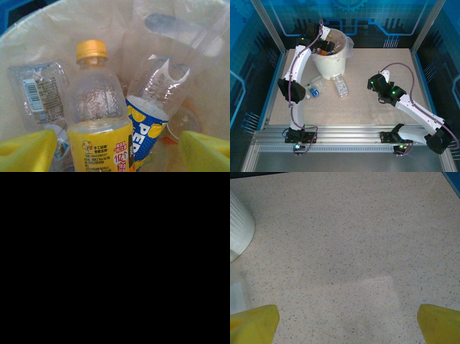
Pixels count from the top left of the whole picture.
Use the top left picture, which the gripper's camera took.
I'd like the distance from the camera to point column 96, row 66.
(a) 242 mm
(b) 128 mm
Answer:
b
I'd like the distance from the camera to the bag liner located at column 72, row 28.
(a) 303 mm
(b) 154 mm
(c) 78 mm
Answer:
b
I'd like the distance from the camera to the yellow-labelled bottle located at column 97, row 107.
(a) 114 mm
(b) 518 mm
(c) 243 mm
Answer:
a
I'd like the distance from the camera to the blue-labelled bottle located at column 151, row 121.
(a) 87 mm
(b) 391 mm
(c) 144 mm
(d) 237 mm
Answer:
c
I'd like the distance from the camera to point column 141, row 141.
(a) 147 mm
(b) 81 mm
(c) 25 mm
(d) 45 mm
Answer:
a
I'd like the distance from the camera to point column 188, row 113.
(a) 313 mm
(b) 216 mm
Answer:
b
